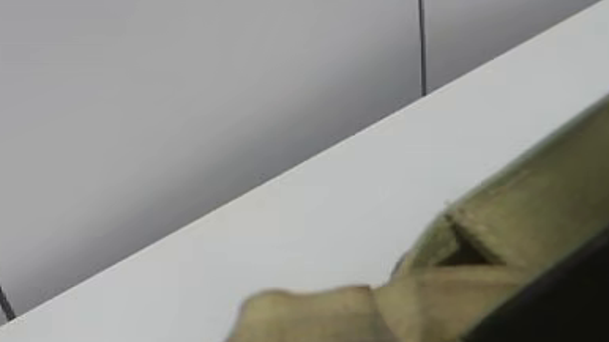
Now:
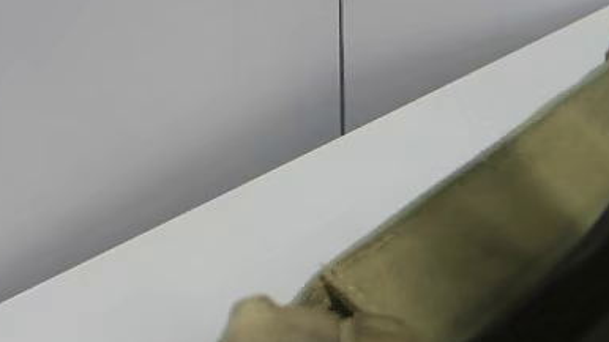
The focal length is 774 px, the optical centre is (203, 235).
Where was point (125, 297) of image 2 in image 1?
[207, 272]
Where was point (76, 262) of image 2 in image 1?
[155, 239]
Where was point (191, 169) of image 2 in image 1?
[267, 139]
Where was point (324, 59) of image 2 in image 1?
[402, 15]
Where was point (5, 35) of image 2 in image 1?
[74, 12]
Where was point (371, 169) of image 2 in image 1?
[459, 127]
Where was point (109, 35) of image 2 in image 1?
[178, 5]
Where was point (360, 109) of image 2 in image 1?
[442, 66]
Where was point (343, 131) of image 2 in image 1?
[425, 90]
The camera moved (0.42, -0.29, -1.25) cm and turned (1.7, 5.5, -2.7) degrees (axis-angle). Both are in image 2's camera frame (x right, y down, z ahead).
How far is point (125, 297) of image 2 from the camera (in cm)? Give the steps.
Same point in image 1: (207, 272)
Lens distortion: small
Without the rotation = (207, 272) rotated by (-1.7, -5.5, 2.7) degrees = (130, 294)
Shift in x = 130 - 125 = 5 px, too small to triangulate
Depth by eye: about 48.3 cm
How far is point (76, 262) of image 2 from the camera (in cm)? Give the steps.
Same point in image 1: (155, 239)
Lens distortion: small
Without the rotation = (155, 239) rotated by (-1.7, -5.5, 2.7) degrees = (79, 258)
Shift in y = 258 - 262 = -4 px, too small to triangulate
Depth by eye: about 56.5 cm
